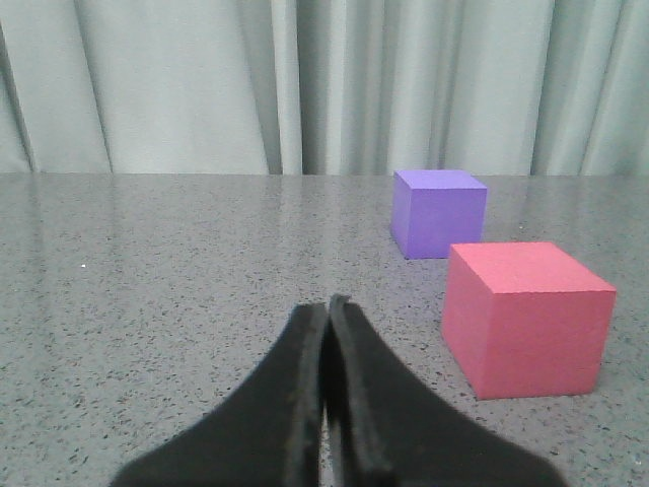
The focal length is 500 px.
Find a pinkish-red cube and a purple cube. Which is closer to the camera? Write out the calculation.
Pinkish-red cube: pixel (525, 319), depth ≈ 23.3 cm
Purple cube: pixel (438, 205), depth ≈ 39.0 cm
Compare the depths: 23.3 < 39.0
Answer: pinkish-red cube
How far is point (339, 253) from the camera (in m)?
0.41
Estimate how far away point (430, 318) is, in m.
0.32
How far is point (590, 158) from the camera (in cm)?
67.1
